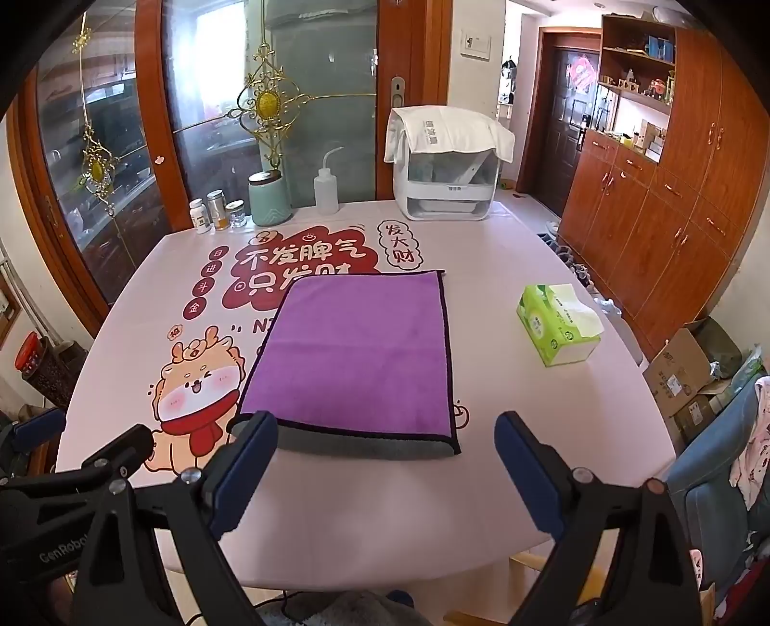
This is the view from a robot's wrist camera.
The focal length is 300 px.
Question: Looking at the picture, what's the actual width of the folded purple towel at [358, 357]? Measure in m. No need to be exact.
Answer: ~0.30 m

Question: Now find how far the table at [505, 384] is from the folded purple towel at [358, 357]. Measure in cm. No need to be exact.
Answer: ~22 cm

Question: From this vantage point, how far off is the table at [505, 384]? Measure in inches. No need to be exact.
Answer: ~16 in

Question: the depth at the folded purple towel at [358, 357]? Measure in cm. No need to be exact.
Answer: ~43 cm

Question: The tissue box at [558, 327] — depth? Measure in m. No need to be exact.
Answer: ~0.40 m

